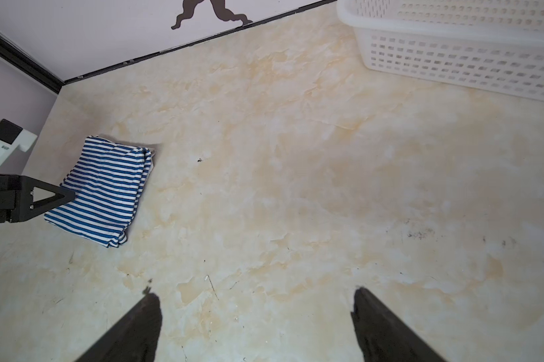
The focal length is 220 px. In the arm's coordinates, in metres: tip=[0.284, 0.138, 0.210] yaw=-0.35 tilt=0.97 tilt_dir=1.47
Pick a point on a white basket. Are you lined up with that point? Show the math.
White basket: pixel (499, 38)
Going straight down, the gripper lands at: (317, 302)
Error right in the picture ~ 0.199 m
Error up in the picture ~ 0.202 m
Picture right, in the arm's axes = (cos(yaw), sin(yaw)) = (cos(-0.35), sin(-0.35)) = (0.939, -0.343)
Picture up, in the arm's axes = (-sin(yaw), cos(yaw)) = (0.343, 0.939)
Move = error right * picture right + error up * picture up = 0.199 * (0.939, -0.343) + 0.202 * (0.343, 0.939) = (0.256, 0.121) m
Goal = tip + move = (0.284, 0.138) + (0.256, 0.121) = (0.540, 0.259) m
Distance to move = sqrt(0.256**2 + 0.121**2) = 0.283 m
Lined up (within 0.02 m)? 0.283 >= 0.02, so no
